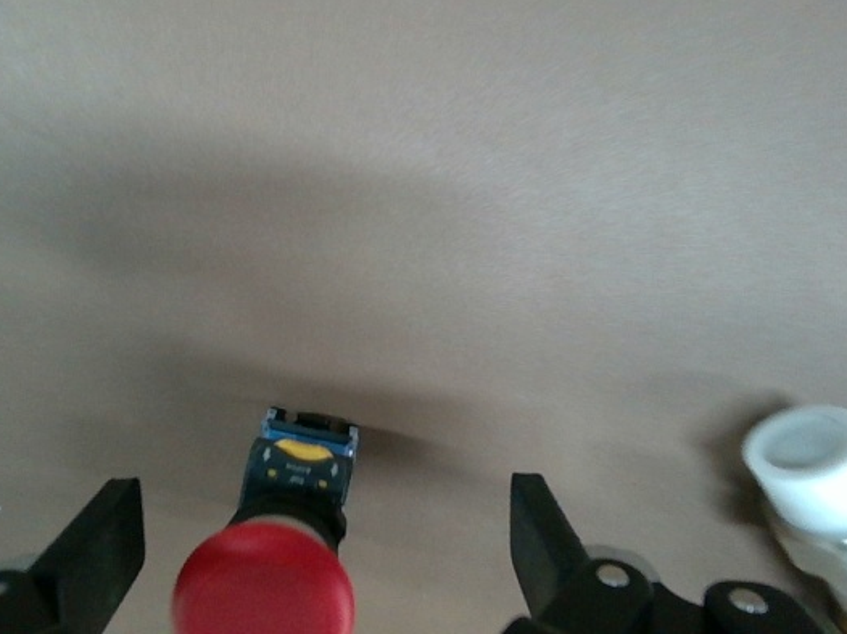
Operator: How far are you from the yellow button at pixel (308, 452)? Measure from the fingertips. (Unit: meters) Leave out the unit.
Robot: 0.011
